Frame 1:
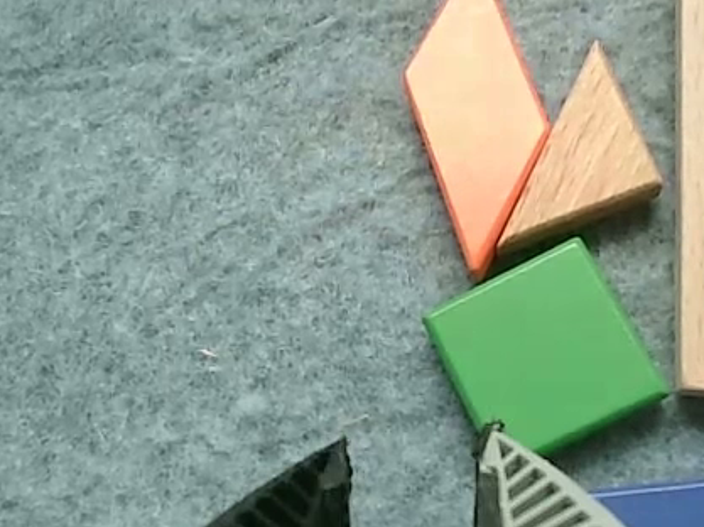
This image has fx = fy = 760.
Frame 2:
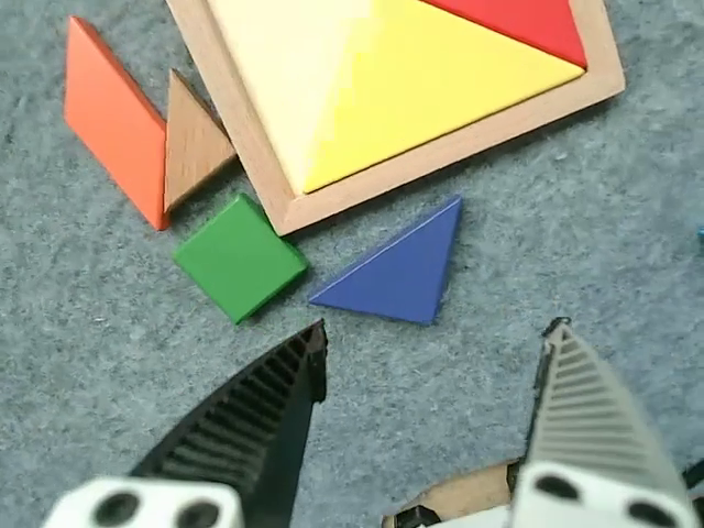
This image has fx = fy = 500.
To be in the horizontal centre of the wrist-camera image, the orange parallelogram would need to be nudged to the right.
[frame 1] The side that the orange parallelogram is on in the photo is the right.
